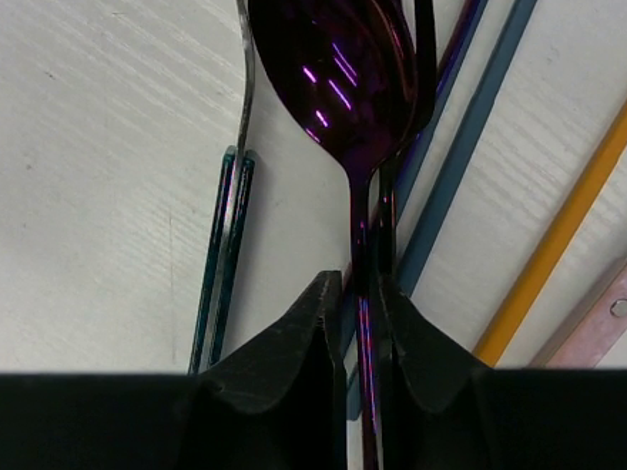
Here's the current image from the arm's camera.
depth of the dark fork at pixel (423, 9) (cm):
13
far object the teal-handled fork at pixel (223, 267) vs the purple spoon at pixel (332, 53):
teal-handled fork
camera-to-blue stick at pixel (490, 80) distance (cm):
14
depth to the spot at (599, 97) (cm):
14
